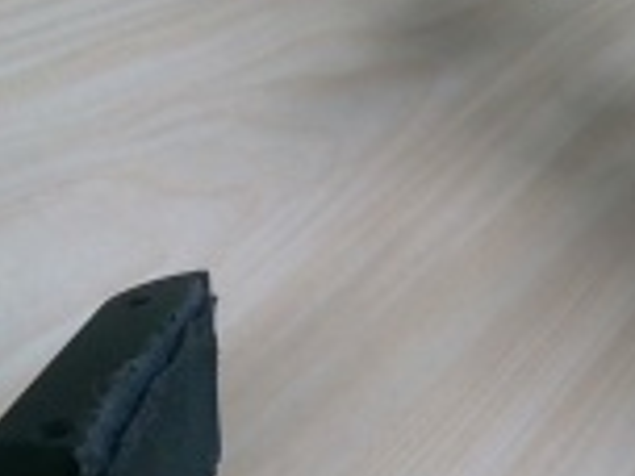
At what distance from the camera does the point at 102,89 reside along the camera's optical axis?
0.238 meters

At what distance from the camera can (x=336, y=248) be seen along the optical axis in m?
0.240

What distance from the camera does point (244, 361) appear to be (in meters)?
0.211

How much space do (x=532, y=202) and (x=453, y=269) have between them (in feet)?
0.152

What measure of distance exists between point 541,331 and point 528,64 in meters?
0.112

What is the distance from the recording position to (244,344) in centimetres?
21.3

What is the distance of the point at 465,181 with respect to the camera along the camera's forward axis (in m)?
0.274

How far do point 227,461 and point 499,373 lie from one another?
0.081 m

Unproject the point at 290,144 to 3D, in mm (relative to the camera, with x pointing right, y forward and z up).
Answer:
(-7, 253, 26)

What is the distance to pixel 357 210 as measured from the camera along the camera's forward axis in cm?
25.0

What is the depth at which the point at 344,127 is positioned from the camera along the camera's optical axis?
266 mm

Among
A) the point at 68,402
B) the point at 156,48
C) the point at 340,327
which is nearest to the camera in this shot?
the point at 68,402

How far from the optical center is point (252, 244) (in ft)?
0.755

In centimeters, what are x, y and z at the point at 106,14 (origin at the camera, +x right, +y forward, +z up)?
(-5.5, 25.1, 5.9)

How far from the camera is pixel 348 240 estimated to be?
24.3 cm

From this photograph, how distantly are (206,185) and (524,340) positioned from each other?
0.096 metres

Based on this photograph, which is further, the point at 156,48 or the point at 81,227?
the point at 156,48

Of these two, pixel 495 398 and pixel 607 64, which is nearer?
pixel 495 398

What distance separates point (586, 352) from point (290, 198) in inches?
3.80

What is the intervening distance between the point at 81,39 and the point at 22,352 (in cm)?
9.1

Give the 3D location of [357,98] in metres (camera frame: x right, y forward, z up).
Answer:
(0.013, 0.275, 0.042)

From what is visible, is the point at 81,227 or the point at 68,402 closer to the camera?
the point at 68,402

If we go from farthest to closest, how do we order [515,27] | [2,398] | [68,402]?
[515,27] > [2,398] > [68,402]
